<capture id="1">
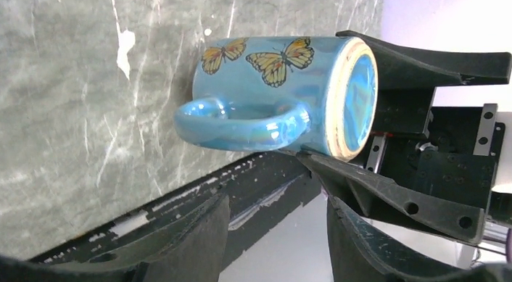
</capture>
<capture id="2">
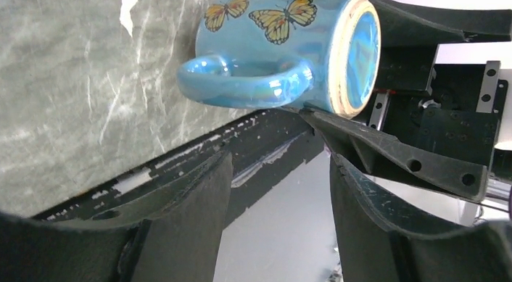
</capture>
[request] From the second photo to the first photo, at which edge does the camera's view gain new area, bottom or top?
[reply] top
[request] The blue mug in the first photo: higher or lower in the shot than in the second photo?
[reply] lower
